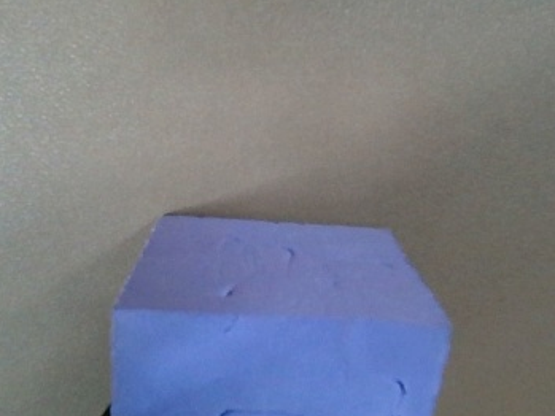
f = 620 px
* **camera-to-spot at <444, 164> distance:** 0.17 meters
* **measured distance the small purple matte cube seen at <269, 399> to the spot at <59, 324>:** 0.08 meters
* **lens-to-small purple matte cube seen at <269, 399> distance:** 0.12 meters
